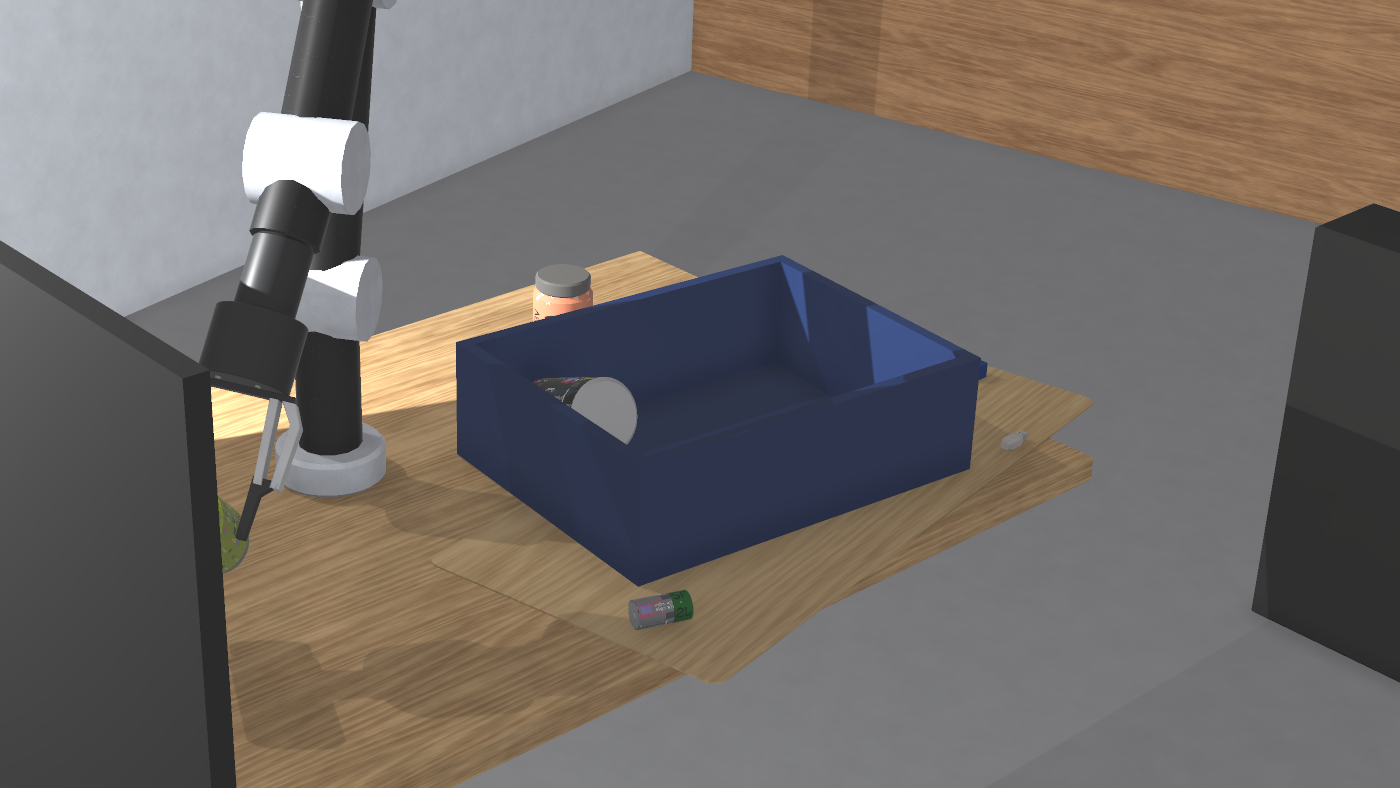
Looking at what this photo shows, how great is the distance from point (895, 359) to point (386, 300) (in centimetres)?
267.3

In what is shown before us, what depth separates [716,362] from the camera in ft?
7.765

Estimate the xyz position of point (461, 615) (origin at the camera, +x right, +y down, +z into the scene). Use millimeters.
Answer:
(-204, 190, 1954)

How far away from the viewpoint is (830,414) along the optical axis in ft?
6.802

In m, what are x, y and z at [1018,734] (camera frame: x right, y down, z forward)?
(0.480, 0.513, 3.434)

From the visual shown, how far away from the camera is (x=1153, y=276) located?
16.585 feet

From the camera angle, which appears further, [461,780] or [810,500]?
[810,500]

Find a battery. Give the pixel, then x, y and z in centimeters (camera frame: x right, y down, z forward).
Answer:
[660,609], at (-3.3, 18.3, 193.2)

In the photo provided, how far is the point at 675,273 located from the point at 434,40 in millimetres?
2775

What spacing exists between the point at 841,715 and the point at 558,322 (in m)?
1.412

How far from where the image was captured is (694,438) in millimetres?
2257

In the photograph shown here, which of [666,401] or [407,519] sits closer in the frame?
[407,519]

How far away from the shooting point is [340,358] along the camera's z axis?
6.869 feet

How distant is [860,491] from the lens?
213.9cm

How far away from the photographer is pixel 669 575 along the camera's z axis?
2023mm

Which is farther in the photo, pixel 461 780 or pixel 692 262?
pixel 692 262

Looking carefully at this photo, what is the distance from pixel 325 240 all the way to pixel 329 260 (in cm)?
1.8

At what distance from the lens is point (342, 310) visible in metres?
2.052
